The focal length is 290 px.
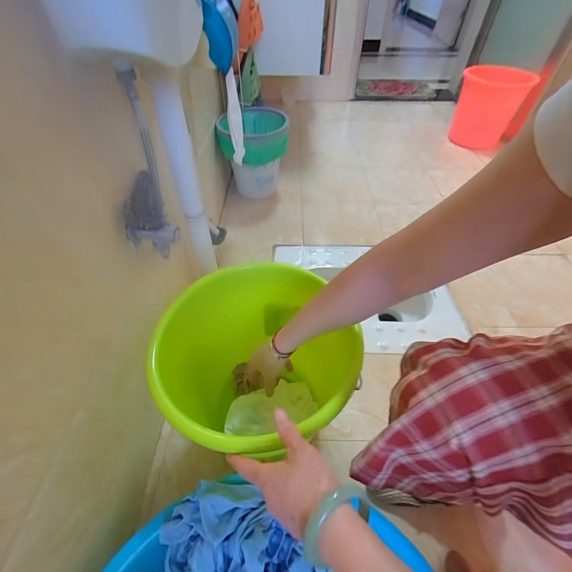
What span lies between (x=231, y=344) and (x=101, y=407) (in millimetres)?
265

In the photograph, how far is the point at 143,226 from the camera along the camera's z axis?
484 millimetres

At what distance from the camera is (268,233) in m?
1.083

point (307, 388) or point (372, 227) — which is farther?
point (372, 227)

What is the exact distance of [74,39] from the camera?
0.851m

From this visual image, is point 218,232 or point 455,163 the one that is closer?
point 218,232

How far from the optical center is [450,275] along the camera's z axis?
1.001ft

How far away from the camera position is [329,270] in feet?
3.211

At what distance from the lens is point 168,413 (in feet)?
1.205

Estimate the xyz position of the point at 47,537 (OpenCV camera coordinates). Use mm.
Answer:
(-286, 302, 352)

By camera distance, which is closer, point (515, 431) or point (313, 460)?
point (515, 431)

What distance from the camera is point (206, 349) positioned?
615 mm

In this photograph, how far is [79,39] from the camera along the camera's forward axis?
0.851 m

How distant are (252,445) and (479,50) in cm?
235.1

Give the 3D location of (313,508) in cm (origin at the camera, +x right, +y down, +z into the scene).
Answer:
(2.3, 18.0, 23.8)

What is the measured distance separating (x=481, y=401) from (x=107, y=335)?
1.594 ft

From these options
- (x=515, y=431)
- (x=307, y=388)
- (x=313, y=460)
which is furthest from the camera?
(x=307, y=388)

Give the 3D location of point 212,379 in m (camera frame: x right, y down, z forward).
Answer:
(-0.161, 0.207, 0.647)

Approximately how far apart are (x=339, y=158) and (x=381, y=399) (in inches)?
46.46

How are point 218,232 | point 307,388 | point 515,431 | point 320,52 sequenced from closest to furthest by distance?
point 515,431 → point 307,388 → point 218,232 → point 320,52

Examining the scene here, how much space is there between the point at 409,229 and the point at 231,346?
463 millimetres

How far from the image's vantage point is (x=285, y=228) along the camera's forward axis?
1118mm

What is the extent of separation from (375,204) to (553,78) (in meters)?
1.002
